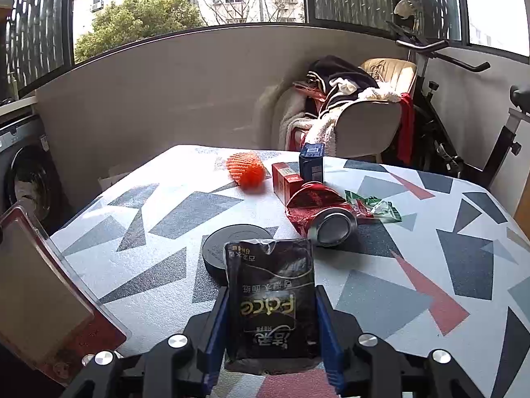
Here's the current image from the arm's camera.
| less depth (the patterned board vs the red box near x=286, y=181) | The patterned board |
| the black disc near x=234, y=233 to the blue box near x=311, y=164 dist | 17 cm |
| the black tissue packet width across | 4 cm |
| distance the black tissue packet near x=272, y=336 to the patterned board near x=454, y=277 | 28 cm |
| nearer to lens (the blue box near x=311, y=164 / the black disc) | The black disc |
